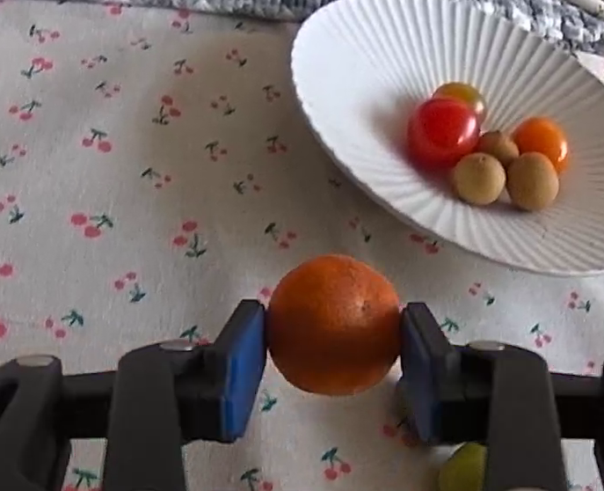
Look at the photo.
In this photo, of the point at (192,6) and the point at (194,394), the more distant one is the point at (192,6).
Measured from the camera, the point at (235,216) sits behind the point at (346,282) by 138 millimeters.
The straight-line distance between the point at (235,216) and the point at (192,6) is 155 millimeters.
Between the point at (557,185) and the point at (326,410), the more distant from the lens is the point at (557,185).
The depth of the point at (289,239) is 281 millimeters.
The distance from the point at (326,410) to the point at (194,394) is 142 millimeters.
